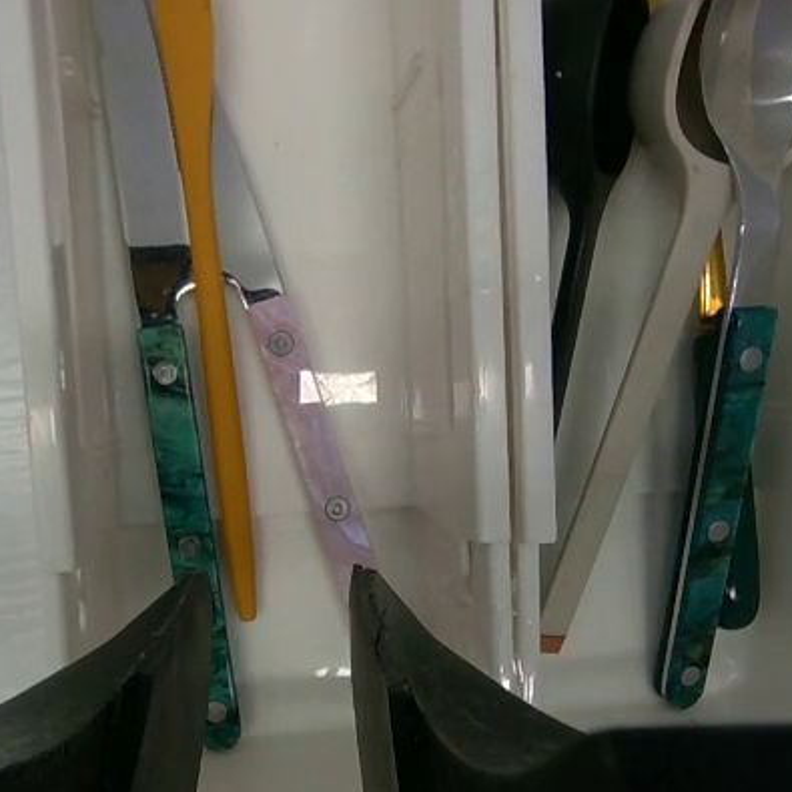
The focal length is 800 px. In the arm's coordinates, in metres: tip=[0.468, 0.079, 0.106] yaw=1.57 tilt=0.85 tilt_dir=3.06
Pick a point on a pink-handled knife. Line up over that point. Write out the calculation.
Pink-handled knife: pixel (305, 420)
Where the gripper would land: (268, 548)
Error right in the image ~ 0.010 m
Error up in the image ~ 0.035 m
Image right, in the arm's axes = (cos(yaw), sin(yaw)) = (cos(1.57), sin(1.57)) = (0.001, 1.000)
Image up, in the arm's axes = (-sin(yaw), cos(yaw)) = (-1.000, 0.001)
Move = error right * image right + error up * image up = 0.010 * (0.001, 1.000) + 0.035 * (-1.000, 0.001) = (-0.035, 0.010) m
New position = tip + move = (0.468, 0.079) + (-0.035, 0.010) = (0.433, 0.089) m
Length of the move = sqrt((-0.035)**2 + 0.010**2) = 0.036 m
Lined up to begin with (within 0.02 m)? 0.036 >= 0.02, so no
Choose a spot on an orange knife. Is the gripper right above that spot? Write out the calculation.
Orange knife: pixel (201, 299)
Where the gripper would land: (268, 548)
Error right in the image ~ -0.017 m
Error up in the image ~ 0.065 m
Image right, in the arm's axes = (cos(yaw), sin(yaw)) = (cos(1.57), sin(1.57)) = (0.001, 1.000)
Image up, in the arm's axes = (-sin(yaw), cos(yaw)) = (-1.000, 0.001)
Move = error right * image right + error up * image up = -0.017 * (0.001, 1.000) + 0.065 * (-1.000, 0.001) = (-0.065, -0.017) m
New position = tip + move = (0.468, 0.079) + (-0.065, -0.017) = (0.403, 0.062) m
Length of the move = sqrt((-0.065)**2 + (-0.017)**2) = 0.067 m
Lined up (within 0.02 m)? 0.067 >= 0.02, so no
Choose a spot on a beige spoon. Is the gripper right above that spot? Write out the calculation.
Beige spoon: pixel (646, 359)
Where the gripper would land: (268, 548)
Error right in the image ~ 0.093 m
Error up in the image ~ 0.048 m
Image right, in the arm's axes = (cos(yaw), sin(yaw)) = (cos(1.57), sin(1.57)) = (0.001, 1.000)
Image up, in the arm's axes = (-sin(yaw), cos(yaw)) = (-1.000, 0.001)
Move = error right * image right + error up * image up = 0.093 * (0.001, 1.000) + 0.048 * (-1.000, 0.001) = (-0.048, 0.093) m
New position = tip + move = (0.468, 0.079) + (-0.048, 0.093) = (0.420, 0.172) m
Length of the move = sqrt((-0.048)**2 + 0.093**2) = 0.105 m
Lined up (within 0.02 m)? 0.105 >= 0.02, so no
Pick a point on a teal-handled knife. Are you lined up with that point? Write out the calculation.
Teal-handled knife: pixel (175, 440)
Where the gripper would land: (268, 548)
Error right in the image ~ -0.025 m
Error up in the image ~ 0.030 m
Image right, in the arm's axes = (cos(yaw), sin(yaw)) = (cos(1.57), sin(1.57)) = (0.001, 1.000)
Image up, in the arm's axes = (-sin(yaw), cos(yaw)) = (-1.000, 0.001)
Move = error right * image right + error up * image up = -0.025 * (0.001, 1.000) + 0.030 * (-1.000, 0.001) = (-0.030, -0.025) m
New position = tip + move = (0.468, 0.079) + (-0.030, -0.025) = (0.438, 0.054) m
Length of the move = sqrt((-0.030)**2 + (-0.025)**2) = 0.039 m
Lined up (within 0.02 m)? 0.039 >= 0.02, so no
